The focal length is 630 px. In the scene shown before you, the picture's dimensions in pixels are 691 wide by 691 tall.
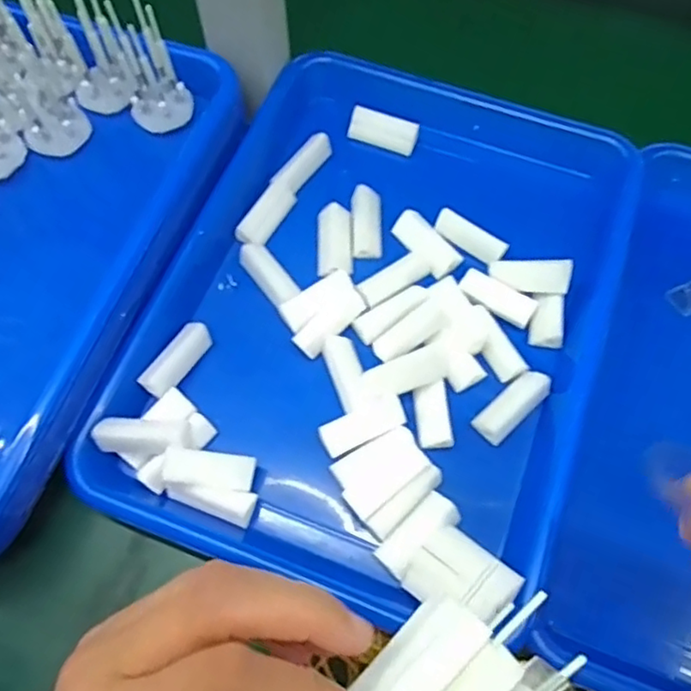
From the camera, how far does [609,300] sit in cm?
35.9

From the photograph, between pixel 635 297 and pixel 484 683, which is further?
pixel 635 297

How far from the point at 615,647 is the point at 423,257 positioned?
239 mm

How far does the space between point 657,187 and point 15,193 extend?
0.415 m

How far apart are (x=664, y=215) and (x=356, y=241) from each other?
20.3 cm

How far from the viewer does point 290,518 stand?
0.330 m

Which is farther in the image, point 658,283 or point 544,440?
point 658,283

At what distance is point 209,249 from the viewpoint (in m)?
0.387

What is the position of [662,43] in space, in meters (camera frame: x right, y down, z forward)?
(0.595, -0.567, 1.178)

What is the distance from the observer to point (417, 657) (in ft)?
0.610

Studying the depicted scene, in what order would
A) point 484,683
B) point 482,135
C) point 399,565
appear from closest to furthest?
point 484,683
point 399,565
point 482,135

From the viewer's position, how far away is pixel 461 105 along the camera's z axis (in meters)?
0.428

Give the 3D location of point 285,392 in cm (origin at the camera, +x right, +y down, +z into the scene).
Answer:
(-3.5, 2.7, 36.4)

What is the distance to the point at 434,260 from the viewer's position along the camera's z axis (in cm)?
39.0

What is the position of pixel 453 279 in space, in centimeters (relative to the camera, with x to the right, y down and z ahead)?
(6.4, -3.9, 37.2)

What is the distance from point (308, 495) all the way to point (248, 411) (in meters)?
0.063

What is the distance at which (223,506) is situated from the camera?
0.326m

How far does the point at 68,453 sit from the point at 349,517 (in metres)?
0.148

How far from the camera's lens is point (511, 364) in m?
0.355

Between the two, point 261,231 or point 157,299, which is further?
point 261,231

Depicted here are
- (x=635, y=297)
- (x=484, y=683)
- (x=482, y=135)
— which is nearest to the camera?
(x=484, y=683)

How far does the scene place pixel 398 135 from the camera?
1.397 ft

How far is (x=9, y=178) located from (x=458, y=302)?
28.6 centimetres
